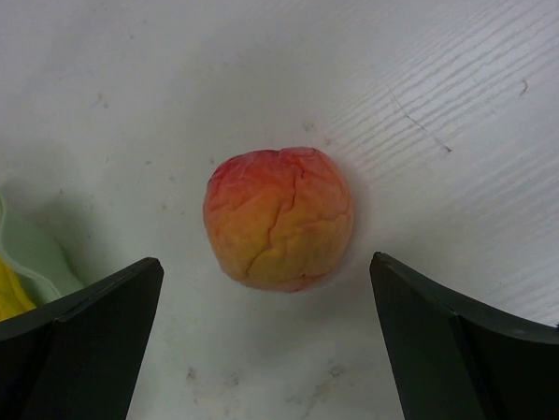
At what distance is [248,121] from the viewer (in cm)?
20.3

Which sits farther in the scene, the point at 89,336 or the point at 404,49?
the point at 404,49

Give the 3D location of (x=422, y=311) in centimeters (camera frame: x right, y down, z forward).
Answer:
(3.7, 2.6, 9.5)

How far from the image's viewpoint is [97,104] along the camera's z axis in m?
0.24

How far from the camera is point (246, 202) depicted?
140mm

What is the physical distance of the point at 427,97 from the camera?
0.17 meters

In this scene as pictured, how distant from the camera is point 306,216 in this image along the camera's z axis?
0.14 meters

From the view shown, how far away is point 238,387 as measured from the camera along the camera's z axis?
0.22m

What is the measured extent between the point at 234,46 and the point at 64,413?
7.24 inches

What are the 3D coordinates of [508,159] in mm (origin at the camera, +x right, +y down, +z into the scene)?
(99, -22, 157)

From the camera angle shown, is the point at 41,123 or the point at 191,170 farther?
the point at 41,123

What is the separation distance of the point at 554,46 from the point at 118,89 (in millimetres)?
233

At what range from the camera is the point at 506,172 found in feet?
0.52

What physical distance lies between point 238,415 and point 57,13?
11.54 inches

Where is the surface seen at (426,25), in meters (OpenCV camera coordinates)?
(0.066, -0.083, 0.166)

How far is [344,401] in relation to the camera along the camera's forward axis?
0.641ft

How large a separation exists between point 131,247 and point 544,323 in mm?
232

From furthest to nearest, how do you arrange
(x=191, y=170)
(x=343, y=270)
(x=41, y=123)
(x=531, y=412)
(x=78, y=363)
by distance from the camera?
(x=41, y=123) > (x=191, y=170) > (x=343, y=270) > (x=78, y=363) > (x=531, y=412)

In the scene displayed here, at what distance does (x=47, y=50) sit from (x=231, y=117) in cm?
15.9

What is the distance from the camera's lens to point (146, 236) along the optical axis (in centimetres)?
23.8

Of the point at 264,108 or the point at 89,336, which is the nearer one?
the point at 89,336

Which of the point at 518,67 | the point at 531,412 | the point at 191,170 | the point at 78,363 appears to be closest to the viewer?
the point at 531,412

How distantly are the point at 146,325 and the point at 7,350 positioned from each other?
0.220ft
